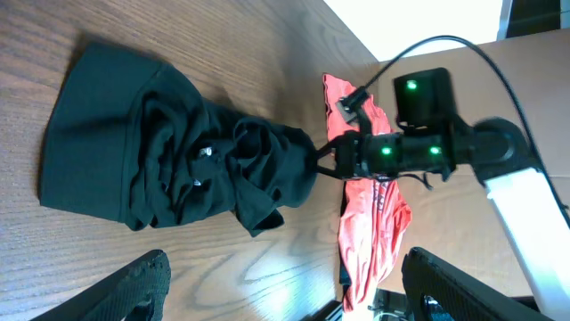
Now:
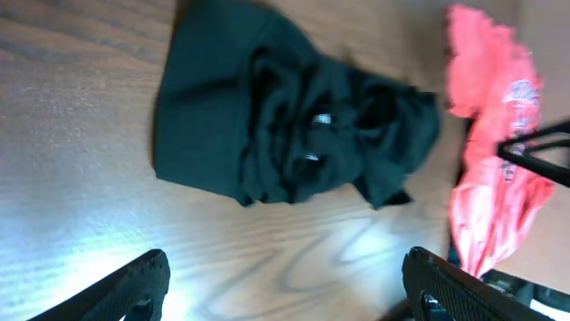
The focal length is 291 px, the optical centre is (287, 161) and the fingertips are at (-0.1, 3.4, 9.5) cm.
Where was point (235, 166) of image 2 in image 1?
[125, 192]
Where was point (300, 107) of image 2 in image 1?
[185, 141]
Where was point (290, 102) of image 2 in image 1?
[177, 137]
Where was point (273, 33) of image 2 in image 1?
[163, 81]
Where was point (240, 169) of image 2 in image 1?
[130, 195]
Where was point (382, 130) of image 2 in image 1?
[254, 160]
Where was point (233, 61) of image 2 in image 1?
[126, 101]
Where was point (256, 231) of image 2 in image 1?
[167, 249]
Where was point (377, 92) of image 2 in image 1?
[250, 127]
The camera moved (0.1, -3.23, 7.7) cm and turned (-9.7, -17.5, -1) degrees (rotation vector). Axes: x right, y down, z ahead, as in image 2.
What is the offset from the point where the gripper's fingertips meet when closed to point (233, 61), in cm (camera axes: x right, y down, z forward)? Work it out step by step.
Same point in image 1: (126, 101)
Lens distortion: too large to triangulate
Depth ≈ 24.9 cm
Right of the camera = (x − centre x) × depth ÷ focal length = (233 − 287) × 24.9 ÷ 291 = -4.6 cm
Down from the camera = (y − centre y) × depth ÷ focal length = (61 − 161) × 24.9 ÷ 291 = -8.6 cm
Offset = (right, down, depth) − fingertips = (-4.6, -8.6, 24.9) − (-0.1, 3.4, 9.5) = (-4.5, -12.0, 15.4) cm
Between the fingers? no
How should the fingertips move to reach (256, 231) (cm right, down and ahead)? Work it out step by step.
Same point in image 1: (167, 249)
Lens distortion: small
Without the rotation = (167, 249) rotated by (9.7, 17.5, 1) degrees = (263, 192)
Disparity in y = 192 − 231 = -39 px
Pixels from centre = 192 − 161 = 31 px
Depth = (focal length × move down − pixels from centre × move ahead) ÷ disparity = (291 × (-3.23) − 31 × 7.7) ÷ (-39) = (-939.93 − 238.7) ÷ (-39) = -1178.63 ÷ (-39) = 30.2 cm
Right of the camera = (x − centre x) × depth ÷ focal length = (256 − 287) × 30.2 ÷ 291 = -3.2 cm
Down from the camera = (y − centre y) × depth ÷ focal length = (231 − 161) × 30.2 ÷ 291 = 7.3 cm
Offset = (right, down, depth) − fingertips = (-3.2, 7.3, 30.2) − (-0.1, 3.4, 9.5) = (-3.1, 3.9, 20.7) cm
Between the fingers? no
